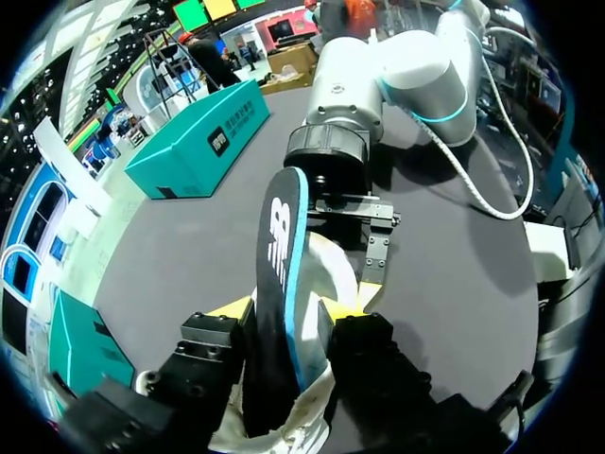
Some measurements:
| depth at pixel 367,126 | 19.0 centimeters |
| pixel 147,224 camera range | 43.5 centimeters |
| pixel 380,84 distance from lens | 19.0 centimeters |
